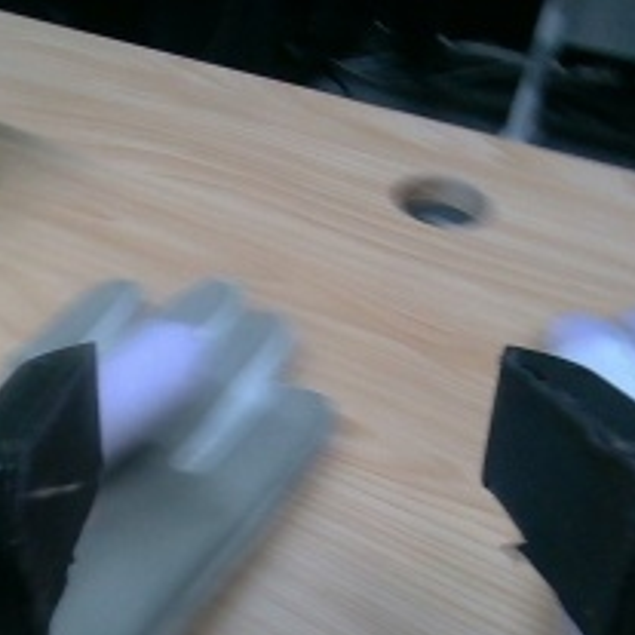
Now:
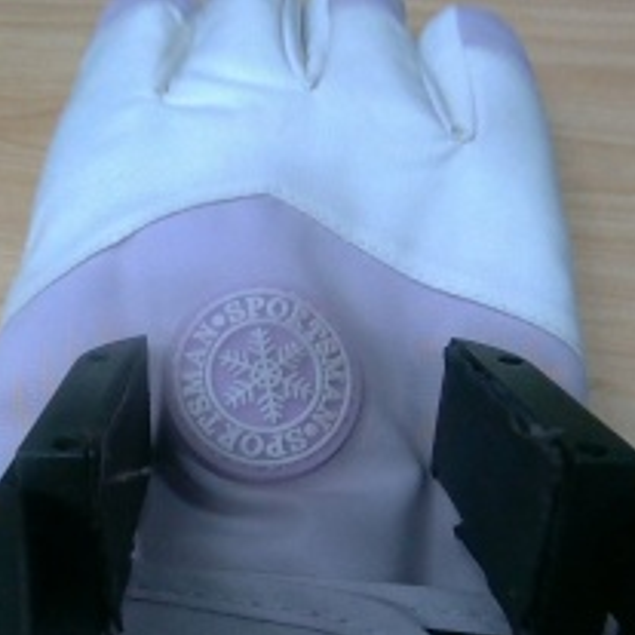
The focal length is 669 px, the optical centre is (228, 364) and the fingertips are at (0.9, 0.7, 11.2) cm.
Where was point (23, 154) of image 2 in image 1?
[461, 383]
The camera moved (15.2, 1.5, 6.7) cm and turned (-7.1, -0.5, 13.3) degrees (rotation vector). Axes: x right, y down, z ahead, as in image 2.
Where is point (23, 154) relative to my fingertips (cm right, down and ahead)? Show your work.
Match in image 1: (461, 383)
Lens distortion: small
With the camera's turn undone = (461, 383) rotated by (7.1, 0.5, -13.3) degrees = (458, 245)
Disparity in x = 458 - 23 = 435 px
Pixels from centre = 458 - 228 = 230 px
Depth = (focal length * move right - pixels from centre * move ahead) / disparity = (669 * 15.2 - 230 * 6.7) / 435 = (10168.8 - 1541) / 435 = 8627.8 / 435 = 19.8 cm
Right of the camera = (x - centre x) * depth / focal length = (23 - 228) * 19.8 / 669 = -6.1 cm
Down from the camera = (y - centre y) * depth / focal length = (154 - 364) * 19.8 / 669 = -6.2 cm
Offset = (right, down, depth) - fingertips = (-6.1, -6.2, 19.8) - (0.9, 0.7, 11.2) = (-7.0, -6.9, 8.6) cm
Between the fingers? no
